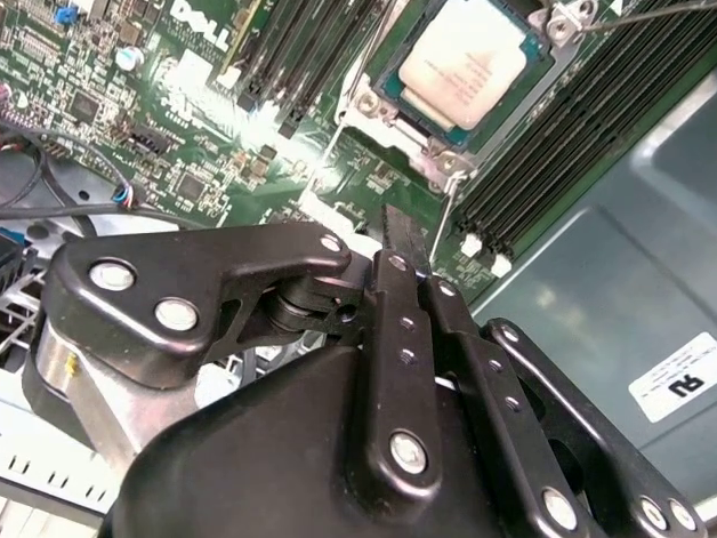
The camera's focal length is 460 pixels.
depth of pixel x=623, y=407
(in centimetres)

15.4

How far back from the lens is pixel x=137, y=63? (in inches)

7.7

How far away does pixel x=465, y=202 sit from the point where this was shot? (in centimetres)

22.9

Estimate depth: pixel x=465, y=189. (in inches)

8.9

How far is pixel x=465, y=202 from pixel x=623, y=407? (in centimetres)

11.6

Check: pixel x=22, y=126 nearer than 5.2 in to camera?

No

